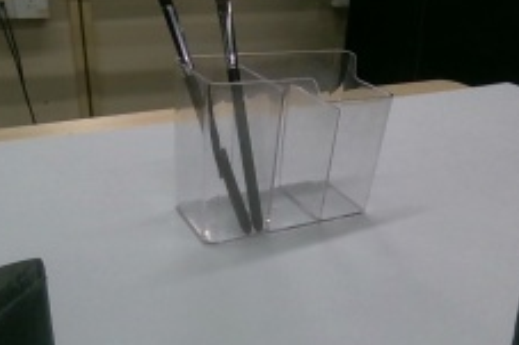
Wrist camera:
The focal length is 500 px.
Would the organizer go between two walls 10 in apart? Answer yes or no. yes
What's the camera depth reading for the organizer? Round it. 11 in
